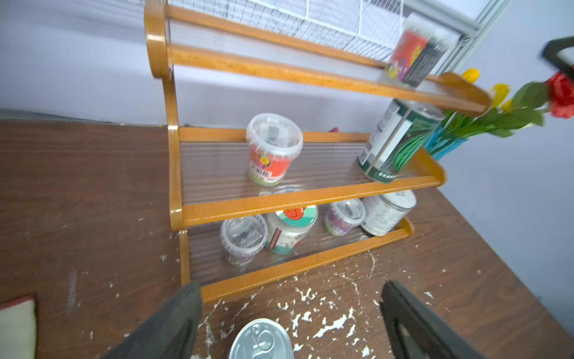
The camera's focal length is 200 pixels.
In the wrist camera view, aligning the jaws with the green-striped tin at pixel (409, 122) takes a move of 166 millimetres right and 25 millimetres up.
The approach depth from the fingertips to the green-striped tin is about 218 millimetres.
